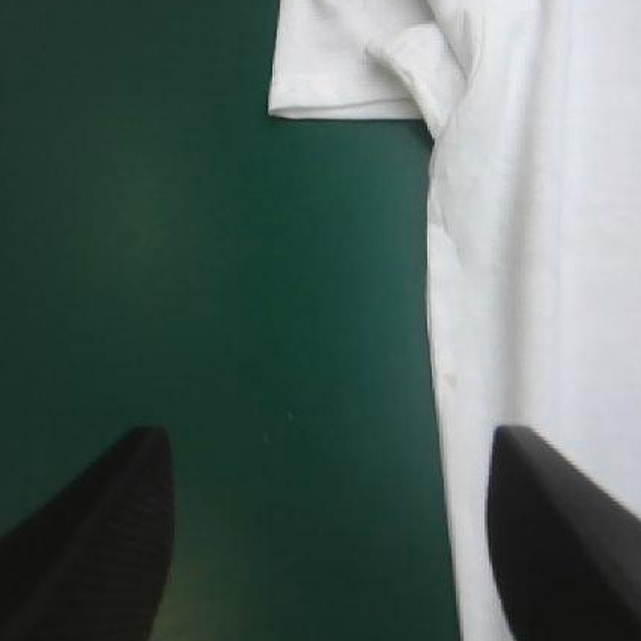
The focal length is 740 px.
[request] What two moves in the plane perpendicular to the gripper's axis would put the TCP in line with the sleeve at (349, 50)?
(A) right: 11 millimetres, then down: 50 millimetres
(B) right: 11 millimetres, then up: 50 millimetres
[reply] B
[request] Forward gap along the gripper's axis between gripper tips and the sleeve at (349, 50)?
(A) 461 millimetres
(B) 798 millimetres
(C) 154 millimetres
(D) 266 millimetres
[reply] D
